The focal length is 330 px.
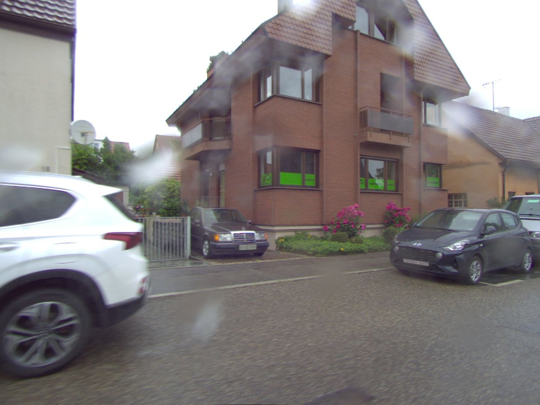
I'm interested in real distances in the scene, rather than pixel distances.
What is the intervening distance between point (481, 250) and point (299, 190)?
5.98 meters

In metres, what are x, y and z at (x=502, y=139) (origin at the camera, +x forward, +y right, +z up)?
(20.79, 13.95, 3.62)

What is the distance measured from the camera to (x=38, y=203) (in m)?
2.82

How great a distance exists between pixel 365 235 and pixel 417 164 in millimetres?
4585

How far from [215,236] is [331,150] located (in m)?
5.98

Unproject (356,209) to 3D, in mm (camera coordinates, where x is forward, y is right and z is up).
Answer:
(11984, 3082, -234)

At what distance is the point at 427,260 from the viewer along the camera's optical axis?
6885 mm

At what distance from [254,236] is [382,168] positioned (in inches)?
301

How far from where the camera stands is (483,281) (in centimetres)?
667

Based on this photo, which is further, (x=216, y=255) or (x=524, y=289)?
(x=216, y=255)

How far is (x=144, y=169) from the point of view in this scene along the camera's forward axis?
23.5 metres

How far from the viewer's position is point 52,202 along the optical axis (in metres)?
2.88

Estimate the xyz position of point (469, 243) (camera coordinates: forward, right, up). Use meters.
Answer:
(6.69, 3.88, -0.78)

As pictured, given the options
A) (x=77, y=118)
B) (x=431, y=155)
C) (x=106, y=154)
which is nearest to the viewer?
(x=77, y=118)

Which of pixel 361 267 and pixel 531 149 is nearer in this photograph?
pixel 361 267

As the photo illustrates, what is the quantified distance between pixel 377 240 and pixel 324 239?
1.89 metres

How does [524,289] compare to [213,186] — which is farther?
[213,186]

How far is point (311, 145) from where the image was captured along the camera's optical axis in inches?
475

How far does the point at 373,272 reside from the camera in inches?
288

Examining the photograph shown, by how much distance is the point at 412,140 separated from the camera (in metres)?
15.0

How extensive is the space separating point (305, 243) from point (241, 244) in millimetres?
2355

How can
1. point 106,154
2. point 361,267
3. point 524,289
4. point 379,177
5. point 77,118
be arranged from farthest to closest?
1. point 106,154
2. point 379,177
3. point 77,118
4. point 361,267
5. point 524,289

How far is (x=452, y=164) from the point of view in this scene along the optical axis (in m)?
20.4
